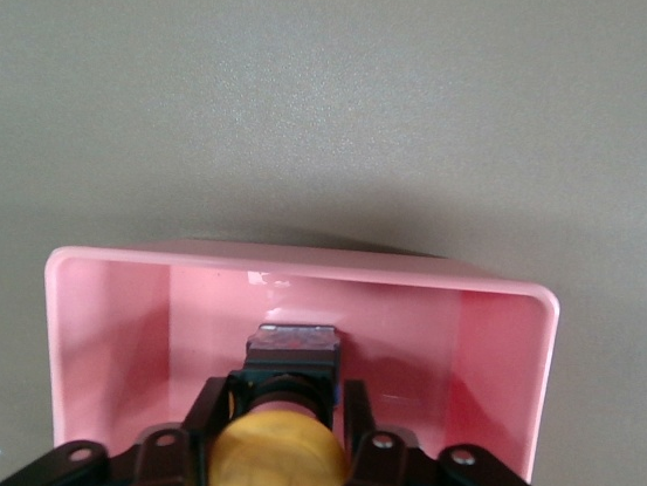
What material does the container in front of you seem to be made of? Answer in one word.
Plastic

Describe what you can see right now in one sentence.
I see black gripper fingers and a round yellow part in front of an open pink bin, with a dark object between the fingers, on a plain grey surface.

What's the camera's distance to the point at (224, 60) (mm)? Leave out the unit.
187

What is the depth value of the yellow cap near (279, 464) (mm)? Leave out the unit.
125

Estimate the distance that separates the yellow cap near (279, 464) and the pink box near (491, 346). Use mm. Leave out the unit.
88

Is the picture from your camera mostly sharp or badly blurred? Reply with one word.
Sharp

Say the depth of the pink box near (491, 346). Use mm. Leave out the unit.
167

